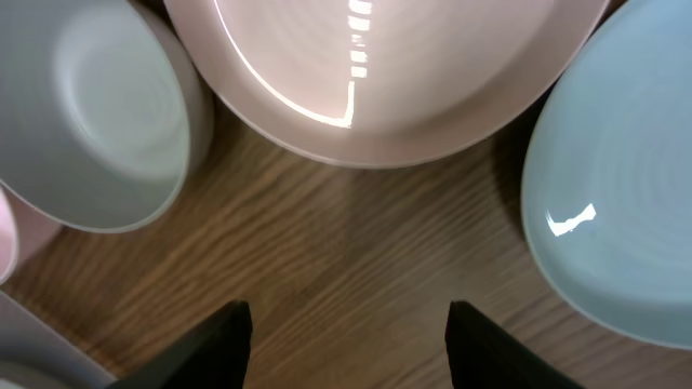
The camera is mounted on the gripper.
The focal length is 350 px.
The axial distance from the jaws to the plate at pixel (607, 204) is 85 millimetres.
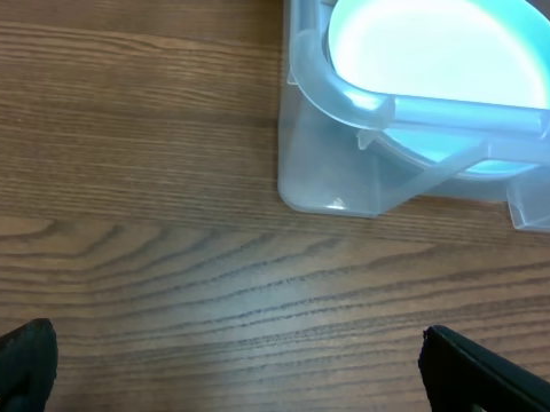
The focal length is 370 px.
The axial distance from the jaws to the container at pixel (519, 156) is 63 millimetres.
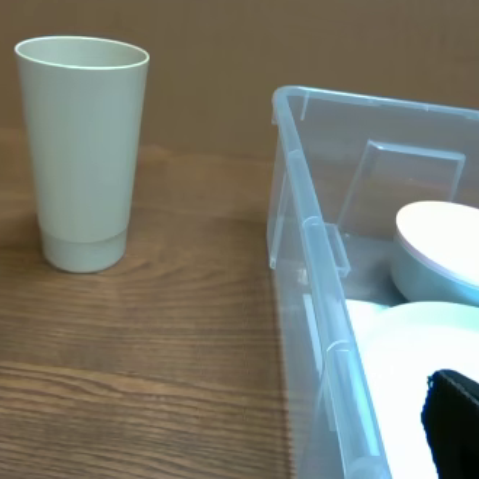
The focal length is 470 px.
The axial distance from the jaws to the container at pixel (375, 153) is 339 millimetres.
